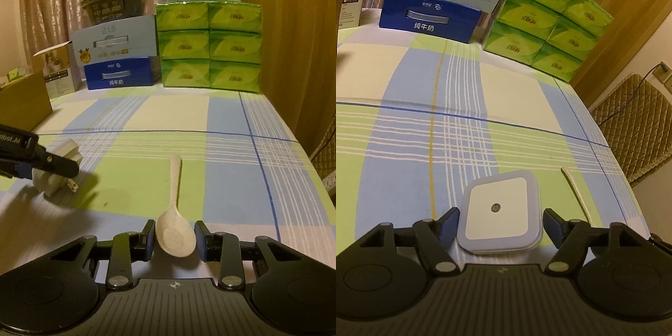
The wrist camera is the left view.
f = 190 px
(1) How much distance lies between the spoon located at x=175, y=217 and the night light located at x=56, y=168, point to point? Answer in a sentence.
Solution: The spoon located at x=175, y=217 and the night light located at x=56, y=168 sit about 115 mm from each other.
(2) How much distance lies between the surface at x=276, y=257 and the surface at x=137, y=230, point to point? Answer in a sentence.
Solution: The surface at x=276, y=257 and the surface at x=137, y=230 sit about 133 mm from each other.
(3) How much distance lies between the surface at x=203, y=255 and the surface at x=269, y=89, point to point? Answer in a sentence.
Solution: The surface at x=203, y=255 and the surface at x=269, y=89 sit about 751 mm from each other.
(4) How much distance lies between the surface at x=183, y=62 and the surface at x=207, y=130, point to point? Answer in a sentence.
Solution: The surface at x=183, y=62 and the surface at x=207, y=130 sit about 256 mm from each other.
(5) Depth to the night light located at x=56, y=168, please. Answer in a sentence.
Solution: The distance from the camera to the night light located at x=56, y=168 comes out to 155 mm.
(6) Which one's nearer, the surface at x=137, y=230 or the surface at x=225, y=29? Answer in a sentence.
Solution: Looking at the surface at x=137, y=230 and the surface at x=225, y=29, what sits nearer the lens is the surface at x=137, y=230.
